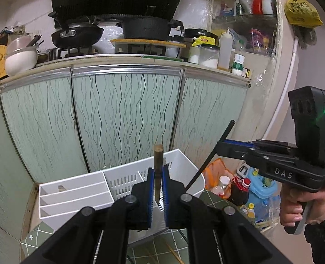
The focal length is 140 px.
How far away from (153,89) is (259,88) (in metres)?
0.562

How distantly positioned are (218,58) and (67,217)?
80.0 centimetres

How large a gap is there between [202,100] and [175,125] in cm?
17.7

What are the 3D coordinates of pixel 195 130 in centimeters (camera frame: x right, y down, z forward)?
(17.3, -0.9, 71.1)

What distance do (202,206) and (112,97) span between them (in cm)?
53.5

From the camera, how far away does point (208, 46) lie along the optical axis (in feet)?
1.849

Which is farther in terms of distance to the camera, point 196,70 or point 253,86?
point 253,86

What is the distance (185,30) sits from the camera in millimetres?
792

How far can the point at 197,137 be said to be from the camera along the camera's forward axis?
2.428ft

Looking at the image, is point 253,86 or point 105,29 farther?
point 105,29

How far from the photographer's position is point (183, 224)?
63mm

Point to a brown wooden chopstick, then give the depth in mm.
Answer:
[158,166], 114 mm

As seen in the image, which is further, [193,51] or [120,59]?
[193,51]

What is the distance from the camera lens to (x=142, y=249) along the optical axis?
0.721 ft

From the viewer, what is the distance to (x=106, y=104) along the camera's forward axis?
1.730ft

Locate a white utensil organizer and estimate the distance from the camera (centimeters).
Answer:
(74,191), 13.9 centimeters

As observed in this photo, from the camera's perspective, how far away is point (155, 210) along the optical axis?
6.34 inches

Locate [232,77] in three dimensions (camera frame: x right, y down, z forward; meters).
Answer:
(0.357, -0.283, 0.611)

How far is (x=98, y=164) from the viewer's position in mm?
668

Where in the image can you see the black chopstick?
(210, 155)
